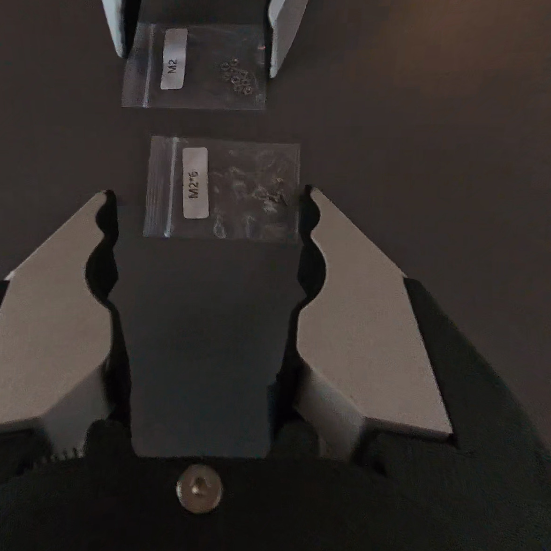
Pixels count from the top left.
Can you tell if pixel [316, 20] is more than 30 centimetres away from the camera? no
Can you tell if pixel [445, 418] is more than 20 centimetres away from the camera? no
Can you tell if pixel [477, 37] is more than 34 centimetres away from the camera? no
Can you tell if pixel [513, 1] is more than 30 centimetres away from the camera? no
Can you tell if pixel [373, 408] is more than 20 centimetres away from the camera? no
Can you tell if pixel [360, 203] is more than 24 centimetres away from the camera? no
